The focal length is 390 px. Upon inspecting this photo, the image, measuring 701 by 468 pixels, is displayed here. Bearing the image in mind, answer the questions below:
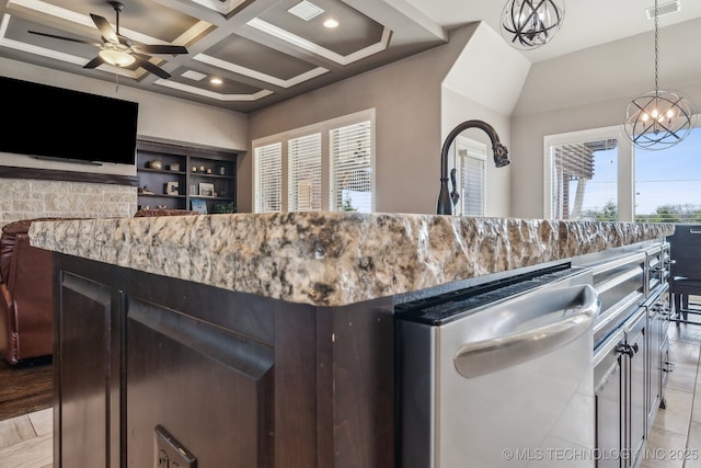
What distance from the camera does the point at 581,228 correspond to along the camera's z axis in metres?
0.65

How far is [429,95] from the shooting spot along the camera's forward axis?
4.27 m

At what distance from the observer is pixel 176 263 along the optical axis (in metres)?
0.40

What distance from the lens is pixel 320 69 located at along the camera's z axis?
4891 millimetres

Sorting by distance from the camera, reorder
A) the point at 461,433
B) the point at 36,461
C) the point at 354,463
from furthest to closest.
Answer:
the point at 36,461, the point at 461,433, the point at 354,463

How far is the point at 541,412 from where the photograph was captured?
476mm

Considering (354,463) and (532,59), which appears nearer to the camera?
(354,463)

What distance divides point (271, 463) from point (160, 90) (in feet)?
20.7

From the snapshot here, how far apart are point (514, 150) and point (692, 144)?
1874 mm

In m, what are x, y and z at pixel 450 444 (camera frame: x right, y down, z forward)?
(0.09, 0.18, 0.34)

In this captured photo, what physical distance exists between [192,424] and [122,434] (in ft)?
0.76

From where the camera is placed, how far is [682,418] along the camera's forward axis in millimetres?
1995

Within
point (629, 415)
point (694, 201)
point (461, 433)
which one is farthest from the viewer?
point (694, 201)

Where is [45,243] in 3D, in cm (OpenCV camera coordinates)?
(-63, 2, 80)

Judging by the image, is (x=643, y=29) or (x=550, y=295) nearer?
(x=550, y=295)

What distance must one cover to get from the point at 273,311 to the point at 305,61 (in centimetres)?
492

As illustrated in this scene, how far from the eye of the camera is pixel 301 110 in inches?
226

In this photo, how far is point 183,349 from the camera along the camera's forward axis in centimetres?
44

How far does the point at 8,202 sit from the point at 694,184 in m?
7.85

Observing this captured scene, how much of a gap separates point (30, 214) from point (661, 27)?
7312mm

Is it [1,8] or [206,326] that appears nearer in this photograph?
[206,326]

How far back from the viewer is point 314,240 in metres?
0.26

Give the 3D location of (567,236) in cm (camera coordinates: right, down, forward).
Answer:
(33, 0, 59)
